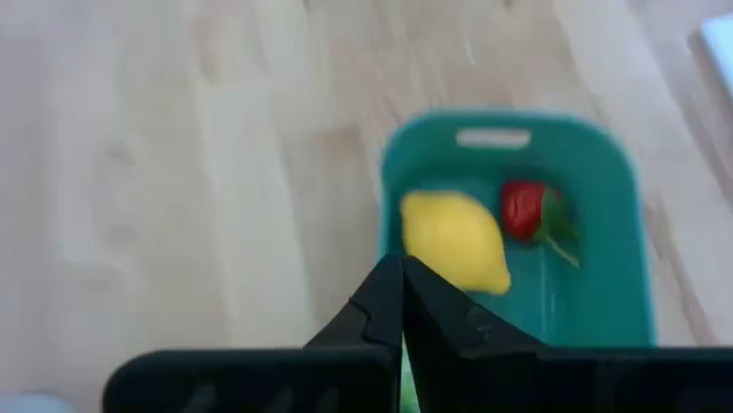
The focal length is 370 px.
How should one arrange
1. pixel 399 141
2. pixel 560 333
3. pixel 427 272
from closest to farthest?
pixel 427 272
pixel 399 141
pixel 560 333

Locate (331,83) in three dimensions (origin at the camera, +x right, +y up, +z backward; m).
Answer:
(-0.024, 0.079, -0.231)

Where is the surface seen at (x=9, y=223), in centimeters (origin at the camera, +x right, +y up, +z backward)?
(-21.4, -0.7, -21.8)

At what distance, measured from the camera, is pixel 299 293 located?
0.659 feet

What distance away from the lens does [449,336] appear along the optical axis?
6.3 centimetres

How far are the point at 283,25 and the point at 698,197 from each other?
10.54 inches

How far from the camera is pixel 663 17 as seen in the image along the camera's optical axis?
0.232m

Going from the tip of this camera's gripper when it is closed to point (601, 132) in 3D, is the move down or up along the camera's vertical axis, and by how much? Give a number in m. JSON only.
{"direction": "up", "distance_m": 0.051}

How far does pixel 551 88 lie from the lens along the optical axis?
0.732ft

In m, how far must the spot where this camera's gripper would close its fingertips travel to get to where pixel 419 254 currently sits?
0.055

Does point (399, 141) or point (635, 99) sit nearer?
point (399, 141)

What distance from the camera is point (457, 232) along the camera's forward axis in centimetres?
16.2

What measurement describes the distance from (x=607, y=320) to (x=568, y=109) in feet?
0.411

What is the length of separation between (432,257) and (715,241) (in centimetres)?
16.3

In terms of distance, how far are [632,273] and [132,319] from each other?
0.244m

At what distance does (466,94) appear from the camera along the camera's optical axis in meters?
0.225

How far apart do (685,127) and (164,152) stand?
0.309 metres

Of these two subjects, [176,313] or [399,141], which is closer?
[399,141]

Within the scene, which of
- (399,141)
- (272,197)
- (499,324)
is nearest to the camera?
(499,324)

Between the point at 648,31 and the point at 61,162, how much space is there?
37.4cm

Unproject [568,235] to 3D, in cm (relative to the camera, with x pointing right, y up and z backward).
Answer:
(9.6, -1.2, -17.9)

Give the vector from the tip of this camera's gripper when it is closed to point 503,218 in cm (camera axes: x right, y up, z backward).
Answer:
(5.8, 1.5, -7.9)

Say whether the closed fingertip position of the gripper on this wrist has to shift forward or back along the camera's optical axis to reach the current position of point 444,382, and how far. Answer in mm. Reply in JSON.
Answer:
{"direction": "back", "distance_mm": 43}

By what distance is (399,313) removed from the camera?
0.233 ft

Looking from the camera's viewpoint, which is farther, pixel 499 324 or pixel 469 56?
pixel 469 56

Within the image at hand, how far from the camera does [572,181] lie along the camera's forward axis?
177 mm

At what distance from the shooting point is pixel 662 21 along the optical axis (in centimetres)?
23.1
